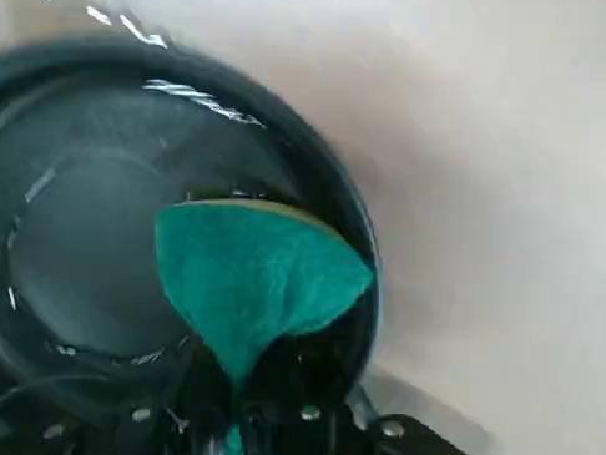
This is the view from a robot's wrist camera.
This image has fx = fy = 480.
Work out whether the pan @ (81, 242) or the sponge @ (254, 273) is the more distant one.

the pan

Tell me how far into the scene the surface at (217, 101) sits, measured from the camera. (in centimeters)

15.0 centimeters

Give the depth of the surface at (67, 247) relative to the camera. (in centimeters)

17.2 centimeters

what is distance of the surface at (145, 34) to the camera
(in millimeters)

148 millimeters

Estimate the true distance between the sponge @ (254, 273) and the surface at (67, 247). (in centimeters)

8.3 centimeters

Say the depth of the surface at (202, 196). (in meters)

0.165 meters

